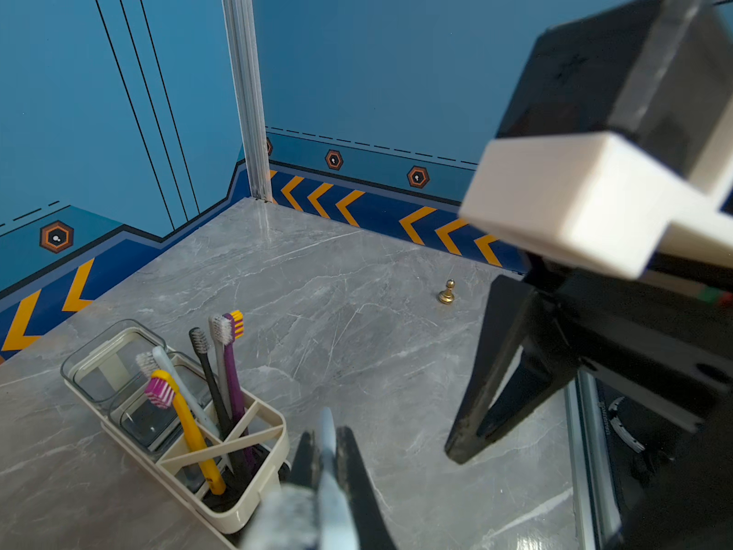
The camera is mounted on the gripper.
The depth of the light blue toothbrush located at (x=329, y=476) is 0.073 m.
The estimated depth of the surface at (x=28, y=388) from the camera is 0.350 m.
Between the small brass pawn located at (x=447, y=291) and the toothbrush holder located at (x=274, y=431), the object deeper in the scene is the small brass pawn.
